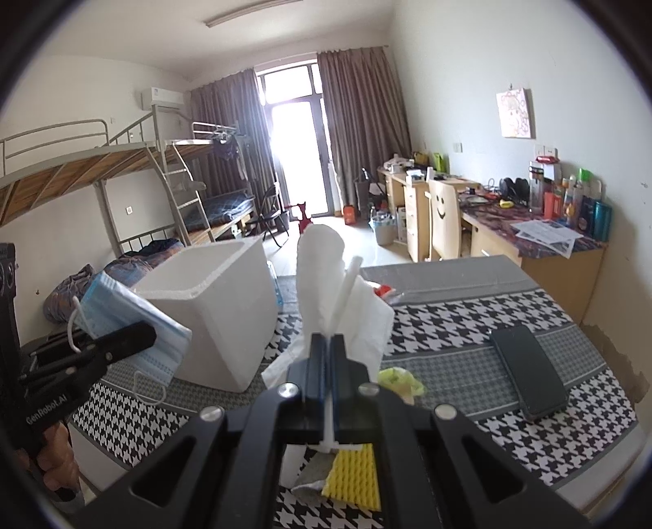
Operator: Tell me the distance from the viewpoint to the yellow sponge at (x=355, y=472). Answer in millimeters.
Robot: Estimated at 169 mm.
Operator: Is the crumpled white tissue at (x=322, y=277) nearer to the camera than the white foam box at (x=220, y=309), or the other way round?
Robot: That would be the crumpled white tissue.
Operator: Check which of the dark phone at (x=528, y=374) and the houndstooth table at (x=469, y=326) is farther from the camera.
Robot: The farther one is the houndstooth table.
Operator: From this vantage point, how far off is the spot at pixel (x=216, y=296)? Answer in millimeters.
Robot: 262 mm or so.
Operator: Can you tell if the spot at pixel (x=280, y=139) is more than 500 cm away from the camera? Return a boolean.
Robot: False
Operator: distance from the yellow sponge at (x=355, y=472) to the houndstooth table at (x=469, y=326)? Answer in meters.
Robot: Around 0.289 m.
